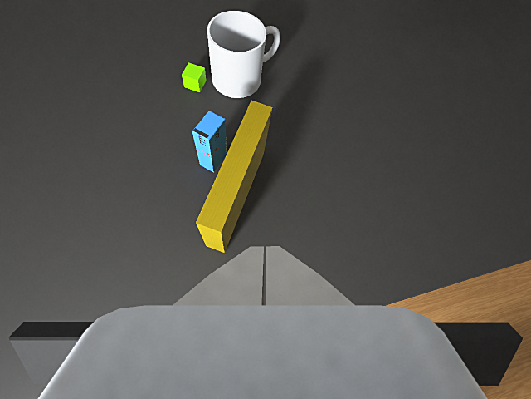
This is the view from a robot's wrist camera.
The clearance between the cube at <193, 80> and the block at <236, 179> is 0.128 m.
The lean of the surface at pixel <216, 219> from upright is 90°.
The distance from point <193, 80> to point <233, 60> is 0.081 m.
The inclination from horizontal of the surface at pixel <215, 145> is 90°.
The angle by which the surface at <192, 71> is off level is 0°.
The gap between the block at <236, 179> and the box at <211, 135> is 0.025 m.
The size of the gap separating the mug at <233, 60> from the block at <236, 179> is 0.096 m.
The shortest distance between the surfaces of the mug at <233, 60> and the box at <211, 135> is 0.097 m.
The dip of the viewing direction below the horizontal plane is 68°.
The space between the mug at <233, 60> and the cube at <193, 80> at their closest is 0.010 m.
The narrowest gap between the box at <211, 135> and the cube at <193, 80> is 0.104 m.
